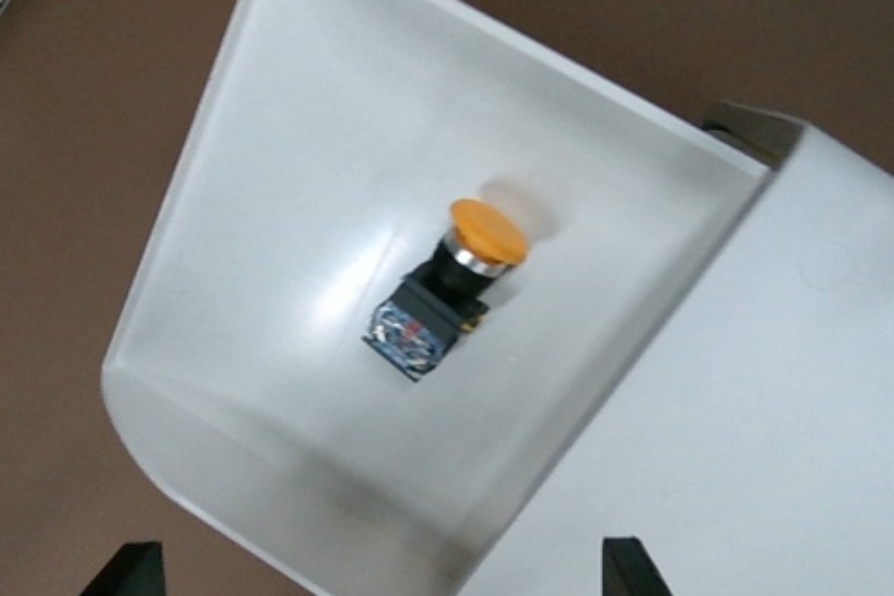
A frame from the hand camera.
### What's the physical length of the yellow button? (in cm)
3.8 cm

